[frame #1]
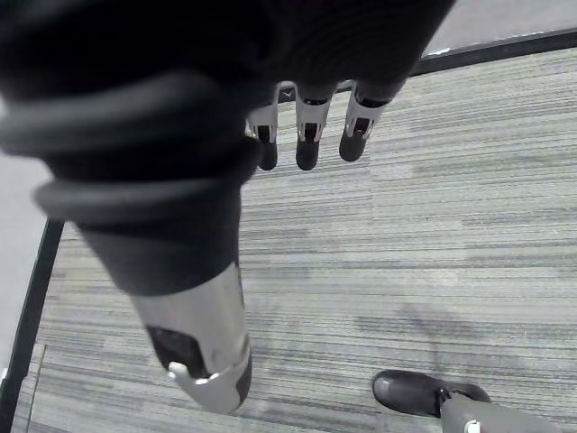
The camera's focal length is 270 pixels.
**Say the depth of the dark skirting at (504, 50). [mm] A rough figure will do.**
about 709 millimeters

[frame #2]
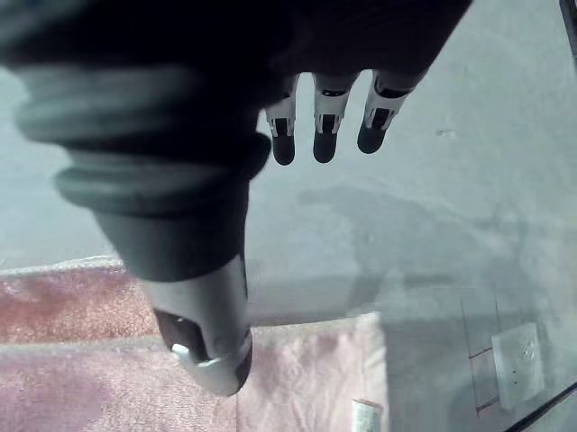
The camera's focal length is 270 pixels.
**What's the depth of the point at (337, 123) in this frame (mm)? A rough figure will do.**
about 166 millimeters

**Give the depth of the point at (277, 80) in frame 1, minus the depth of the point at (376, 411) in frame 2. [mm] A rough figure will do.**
-149 millimeters

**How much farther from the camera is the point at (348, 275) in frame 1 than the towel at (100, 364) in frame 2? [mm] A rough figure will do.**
483 millimeters

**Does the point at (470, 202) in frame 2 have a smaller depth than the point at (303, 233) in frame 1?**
yes

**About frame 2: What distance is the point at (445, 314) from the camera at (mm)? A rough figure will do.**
about 283 millimeters

